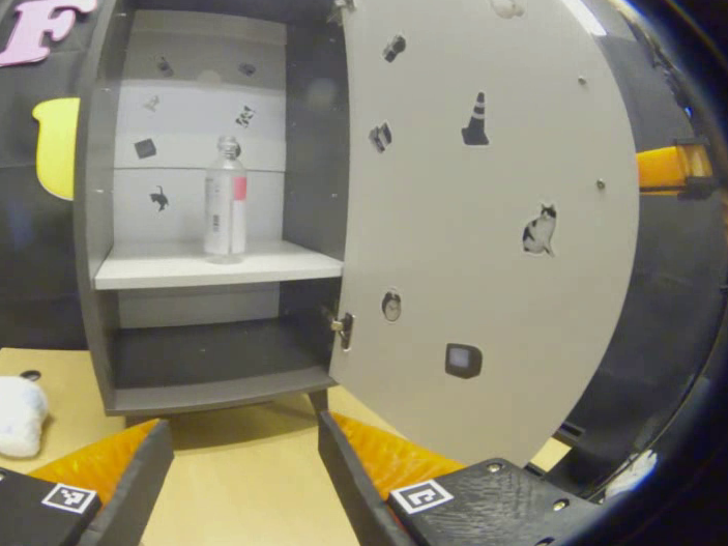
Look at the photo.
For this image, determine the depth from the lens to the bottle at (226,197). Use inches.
7.8 inches.
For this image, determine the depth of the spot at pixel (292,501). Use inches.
7.1 inches.
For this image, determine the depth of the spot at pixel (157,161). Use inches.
9.4 inches.
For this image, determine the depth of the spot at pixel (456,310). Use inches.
6.2 inches.
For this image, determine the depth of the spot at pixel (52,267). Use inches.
9.7 inches.
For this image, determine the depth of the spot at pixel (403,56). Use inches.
6.2 inches.
